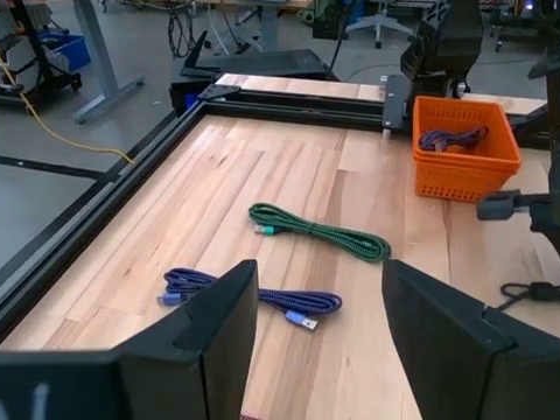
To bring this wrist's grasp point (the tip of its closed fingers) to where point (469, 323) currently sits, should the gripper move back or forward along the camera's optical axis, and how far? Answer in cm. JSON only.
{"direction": "back", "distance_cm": 4.3}

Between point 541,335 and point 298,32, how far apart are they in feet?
12.63

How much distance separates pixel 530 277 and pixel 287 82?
545 millimetres

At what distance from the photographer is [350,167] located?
52.7 cm

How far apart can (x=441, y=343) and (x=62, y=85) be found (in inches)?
140.25

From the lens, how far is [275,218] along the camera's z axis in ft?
1.42

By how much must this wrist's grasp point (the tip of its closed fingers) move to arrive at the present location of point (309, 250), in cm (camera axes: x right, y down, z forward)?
(2.0, 2.4, 30.1)

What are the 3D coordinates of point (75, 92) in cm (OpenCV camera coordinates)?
(-163.7, -93.7, 304.6)

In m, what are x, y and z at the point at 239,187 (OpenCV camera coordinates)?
(-0.053, -0.030, 0.502)

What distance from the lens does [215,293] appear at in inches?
3.28

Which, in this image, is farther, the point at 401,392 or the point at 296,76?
the point at 296,76

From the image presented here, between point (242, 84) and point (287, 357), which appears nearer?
point (287, 357)

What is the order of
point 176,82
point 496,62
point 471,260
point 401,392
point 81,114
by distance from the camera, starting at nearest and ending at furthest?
point 401,392 < point 471,260 < point 176,82 < point 81,114 < point 496,62

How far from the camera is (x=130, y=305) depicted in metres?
0.36

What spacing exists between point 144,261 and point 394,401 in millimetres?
279

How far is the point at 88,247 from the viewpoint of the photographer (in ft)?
1.39

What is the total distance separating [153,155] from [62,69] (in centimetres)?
311.6

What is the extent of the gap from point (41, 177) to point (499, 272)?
7.826 feet

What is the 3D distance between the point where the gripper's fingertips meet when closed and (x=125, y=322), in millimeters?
298

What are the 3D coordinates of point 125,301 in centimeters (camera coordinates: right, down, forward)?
(-14.9, 8.9, 36.7)

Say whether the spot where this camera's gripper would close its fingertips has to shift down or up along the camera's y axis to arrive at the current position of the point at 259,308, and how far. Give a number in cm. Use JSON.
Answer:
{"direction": "down", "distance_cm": 7.2}

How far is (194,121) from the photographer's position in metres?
0.63

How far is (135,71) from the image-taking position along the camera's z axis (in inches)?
132.29

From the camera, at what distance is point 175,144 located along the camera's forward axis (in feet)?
1.92

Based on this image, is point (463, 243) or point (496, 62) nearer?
point (463, 243)

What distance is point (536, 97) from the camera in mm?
2818

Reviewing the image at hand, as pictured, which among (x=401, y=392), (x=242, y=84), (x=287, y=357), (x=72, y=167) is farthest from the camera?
(x=72, y=167)
